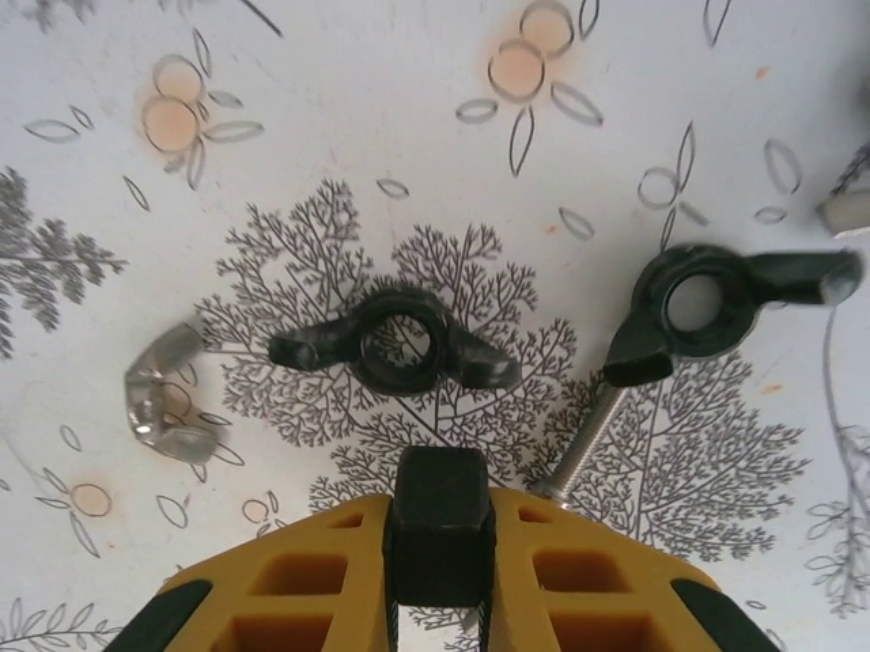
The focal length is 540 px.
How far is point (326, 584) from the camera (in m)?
0.072
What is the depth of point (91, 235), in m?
0.100
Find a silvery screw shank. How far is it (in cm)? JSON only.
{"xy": [587, 438], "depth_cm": 10.0}
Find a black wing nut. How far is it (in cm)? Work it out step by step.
Location: (396, 348)
Edges: (267, 349), (473, 334)
Size in pixels = sqrt((473 - 267)**2 + (349 - 334)**2) = 207 px
Real size ~ 3.5 cm
Distance = focal length * real size / size in pixels = 540 * 3.5 / 207 = 9.1 cm
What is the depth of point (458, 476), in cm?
8.4
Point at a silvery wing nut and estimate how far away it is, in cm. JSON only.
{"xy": [146, 393], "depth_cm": 10.3}
